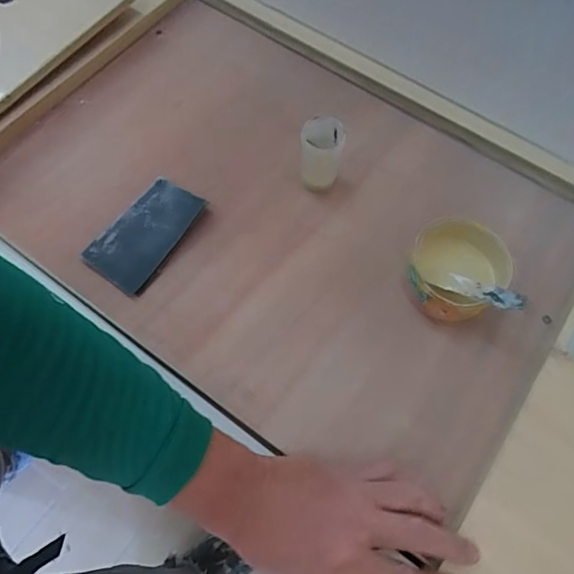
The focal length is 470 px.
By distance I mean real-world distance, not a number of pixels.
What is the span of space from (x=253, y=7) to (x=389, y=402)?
0.487 metres

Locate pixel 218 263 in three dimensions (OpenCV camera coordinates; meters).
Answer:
(-0.065, -0.023, 0.446)

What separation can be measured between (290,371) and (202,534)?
2.646 feet

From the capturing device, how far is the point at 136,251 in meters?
0.433

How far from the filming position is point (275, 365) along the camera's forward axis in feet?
1.322

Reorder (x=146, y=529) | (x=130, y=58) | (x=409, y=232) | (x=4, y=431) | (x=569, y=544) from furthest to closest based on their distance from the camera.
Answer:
(x=146, y=529) > (x=130, y=58) > (x=409, y=232) > (x=569, y=544) > (x=4, y=431)

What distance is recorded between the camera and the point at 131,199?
0.459 meters

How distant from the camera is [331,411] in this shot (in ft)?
1.283

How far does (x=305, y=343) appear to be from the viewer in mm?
411

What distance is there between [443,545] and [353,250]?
0.841 ft

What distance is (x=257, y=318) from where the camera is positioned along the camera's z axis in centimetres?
42.1

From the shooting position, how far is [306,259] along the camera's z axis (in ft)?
1.474

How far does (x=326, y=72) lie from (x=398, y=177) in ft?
0.532

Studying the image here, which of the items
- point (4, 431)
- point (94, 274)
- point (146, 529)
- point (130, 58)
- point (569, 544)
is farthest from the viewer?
point (146, 529)

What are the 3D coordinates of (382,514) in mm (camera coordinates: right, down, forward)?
(63, 151, 310)

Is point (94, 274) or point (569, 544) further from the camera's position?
point (94, 274)

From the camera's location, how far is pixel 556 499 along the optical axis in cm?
34.7

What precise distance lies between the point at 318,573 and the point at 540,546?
167mm

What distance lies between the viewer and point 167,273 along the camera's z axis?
43.6 centimetres

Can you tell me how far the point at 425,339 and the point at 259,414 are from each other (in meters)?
0.159

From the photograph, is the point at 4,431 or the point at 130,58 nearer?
the point at 4,431

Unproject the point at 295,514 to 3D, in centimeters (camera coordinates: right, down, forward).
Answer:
(0.6, 14.9, 30.8)

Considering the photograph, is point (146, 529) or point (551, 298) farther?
point (146, 529)
